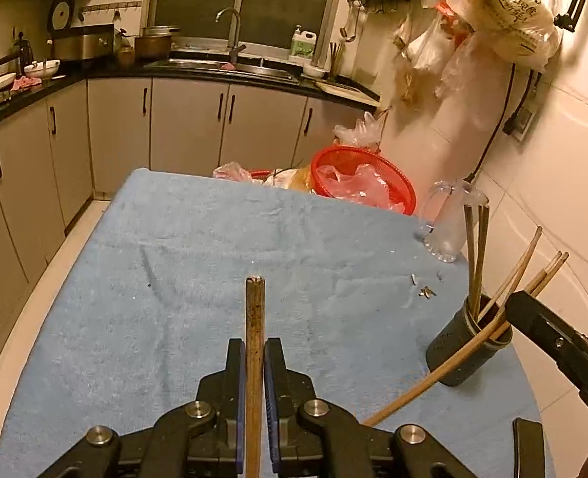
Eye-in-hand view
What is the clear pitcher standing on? The clear pitcher is standing on the cloth-covered table.
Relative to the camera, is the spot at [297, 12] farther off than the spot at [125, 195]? Yes.
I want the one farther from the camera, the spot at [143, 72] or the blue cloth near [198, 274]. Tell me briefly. The spot at [143, 72], I'd say.
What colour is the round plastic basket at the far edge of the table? Red
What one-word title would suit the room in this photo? Kitchen
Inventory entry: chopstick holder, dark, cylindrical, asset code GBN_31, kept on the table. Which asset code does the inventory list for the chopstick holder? The inventory lists the chopstick holder under asset code GBN_31.
